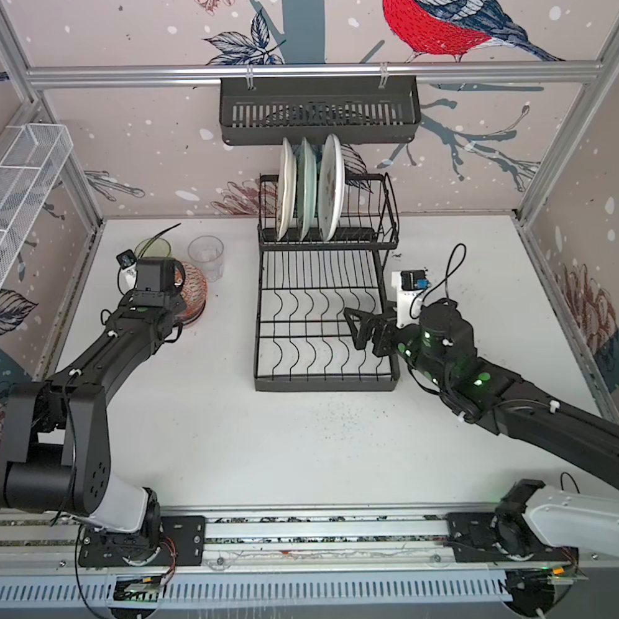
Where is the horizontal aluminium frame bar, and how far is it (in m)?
(36, 74), 0.944 m
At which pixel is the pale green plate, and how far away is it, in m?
(306, 173), 0.780 m
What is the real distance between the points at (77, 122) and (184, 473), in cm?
80.5
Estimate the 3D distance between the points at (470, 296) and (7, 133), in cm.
105.5
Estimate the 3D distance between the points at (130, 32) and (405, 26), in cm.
55.5
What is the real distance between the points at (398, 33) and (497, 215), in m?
0.59
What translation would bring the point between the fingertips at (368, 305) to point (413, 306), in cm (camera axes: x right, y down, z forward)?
4.4, -1.4, -13.2
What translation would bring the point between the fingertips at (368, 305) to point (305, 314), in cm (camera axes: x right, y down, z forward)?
-10.7, 4.1, 19.1
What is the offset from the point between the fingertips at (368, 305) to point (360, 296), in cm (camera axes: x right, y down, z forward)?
2.2, 0.4, 22.2
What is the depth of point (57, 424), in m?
0.49
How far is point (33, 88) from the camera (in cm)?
95.1
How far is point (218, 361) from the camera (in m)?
0.96
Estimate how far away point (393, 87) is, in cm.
95.4
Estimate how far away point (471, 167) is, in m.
1.16
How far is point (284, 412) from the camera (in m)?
0.89
